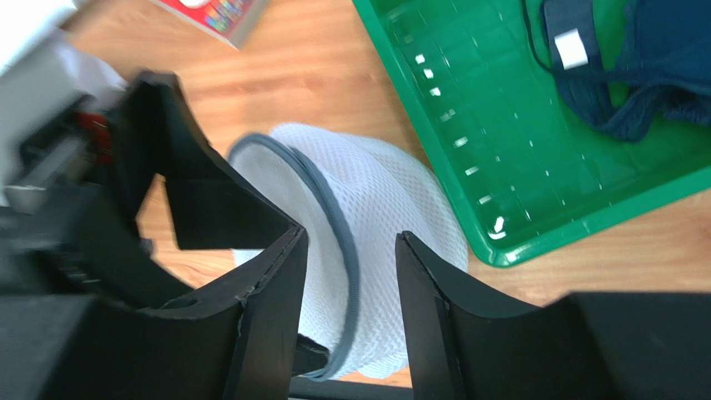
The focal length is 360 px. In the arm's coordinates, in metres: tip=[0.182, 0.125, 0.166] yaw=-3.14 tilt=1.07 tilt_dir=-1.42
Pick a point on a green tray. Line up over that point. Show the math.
Green tray: at (544, 182)
Going straight down, the gripper lands at: (370, 243)
Gap right in the image ~ 0.111 m
Gap up in the image ~ 0.048 m
Image right, in the arm's axes = (cos(yaw), sin(yaw)) = (cos(-3.14), sin(-3.14)) = (-1.000, -0.002)
Image up, in the arm's axes = (-sin(yaw), cos(yaw)) = (0.002, -1.000)
Move = gap right * image right + gap up * image up = 0.111 * (-1.000, -0.002) + 0.048 * (0.002, -1.000) = (-0.111, -0.048) m
Goal = tip + move = (0.182, 0.125) + (-0.111, -0.048) = (0.071, 0.077) m
Distance to move = sqrt((-0.111)**2 + (-0.048)**2) = 0.121 m
Lined up before the move (within 0.02 m)? 0.121 >= 0.02, so no
